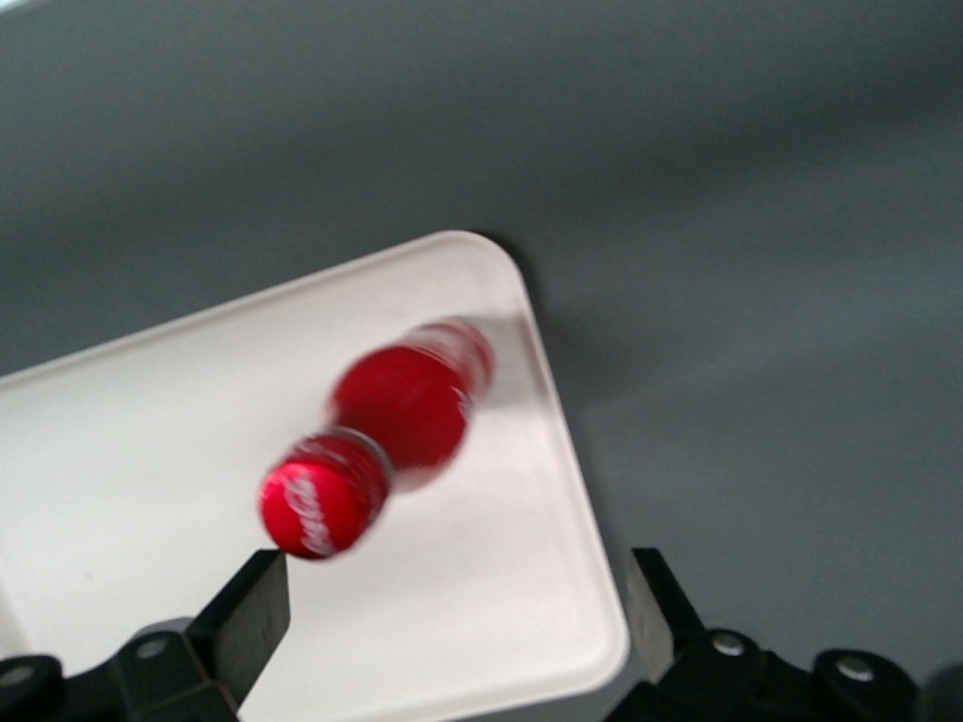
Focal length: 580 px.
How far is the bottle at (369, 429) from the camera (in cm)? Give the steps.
True span ≈ 4.1 cm
Endpoints: (331, 392), (423, 483)
Apparent span = sqrt((423 - 331)^2 + (483 - 392)^2) = 129 px
Distance from the camera = focal length * true span / apparent span = 580 * 4.1 / 129 = 18.4 cm
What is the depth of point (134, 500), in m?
0.335
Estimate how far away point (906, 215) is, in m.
0.281
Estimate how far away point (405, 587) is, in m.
0.331
